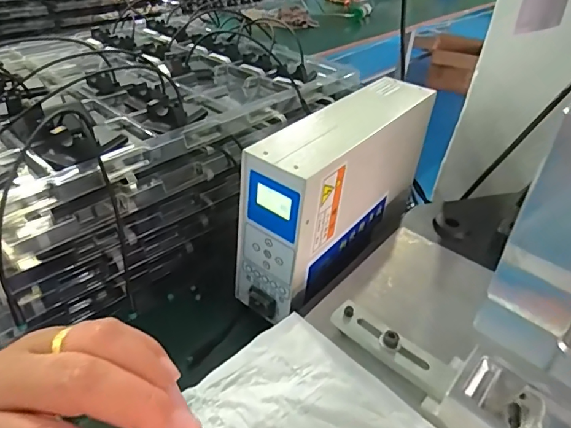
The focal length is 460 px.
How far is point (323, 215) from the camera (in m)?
0.539
